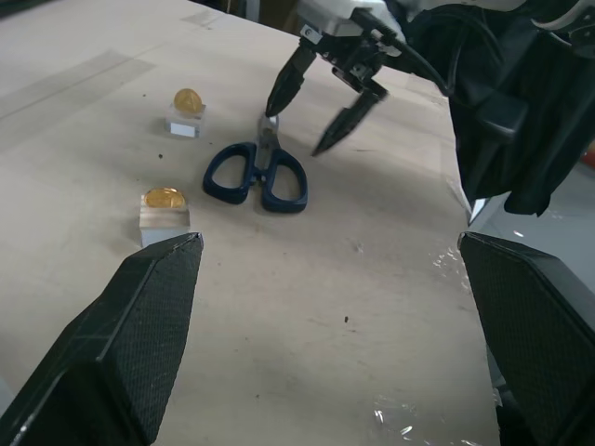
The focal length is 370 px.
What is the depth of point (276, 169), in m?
0.304
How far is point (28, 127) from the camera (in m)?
0.274
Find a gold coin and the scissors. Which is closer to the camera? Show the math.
Gold coin: at (164, 197), depth ≈ 22.2 cm
Scissors: at (265, 155), depth ≈ 31.4 cm
Comparison: 22.2 < 31.4
Closer to the camera: gold coin
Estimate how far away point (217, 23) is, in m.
0.547
